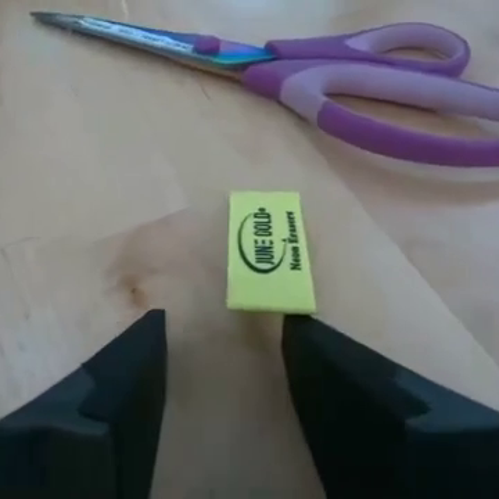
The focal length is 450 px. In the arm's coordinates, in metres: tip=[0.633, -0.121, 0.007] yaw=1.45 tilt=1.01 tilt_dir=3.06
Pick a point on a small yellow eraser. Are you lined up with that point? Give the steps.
Small yellow eraser: at (266, 252)
Spot straight below the gripper: (228, 332)
Offset right in the picture: about 0.009 m
Offset up in the picture: about 0.008 m
Picture right, in the arm's axes = (cos(yaw), sin(yaw)) = (cos(1.45), sin(1.45)) = (0.121, 0.993)
Picture up, in the arm's axes = (-sin(yaw), cos(yaw)) = (-0.993, 0.121)
Move = offset right * picture right + offset up * picture up = 0.009 * (0.121, 0.993) + 0.008 * (-0.993, 0.121) = (-0.007, 0.010) m
Goal = tip + move = (0.633, -0.121) + (-0.007, 0.010) = (0.626, -0.111) m
Distance to move = sqrt((-0.007)^2 + 0.010^2) = 0.012 m
Lined up (within 0.02 m)? 0.012 < 0.02, so yes
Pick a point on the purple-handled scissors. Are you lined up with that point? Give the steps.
Purple-handled scissors: at (363, 83)
Spot straight below the gripper: (228, 332)
Offset right in the picture: about 0.045 m
Offset up in the picture: about 0.070 m
Picture right, in the arm's axes = (cos(yaw), sin(yaw)) = (cos(1.45), sin(1.45)) = (0.121, 0.993)
Picture up, in the arm's axes = (-sin(yaw), cos(yaw)) = (-0.993, 0.121)
Move = offset right * picture right + offset up * picture up = 0.045 * (0.121, 0.993) + 0.070 * (-0.993, 0.121) = (-0.064, 0.053) m
Goal = tip + move = (0.633, -0.121) + (-0.064, 0.053) = (0.569, -0.068) m
Distance to move = sqrt((-0.064)^2 + 0.053^2) = 0.083 m
Lined up (within 0.02 m)? 0.083 >= 0.02, so no
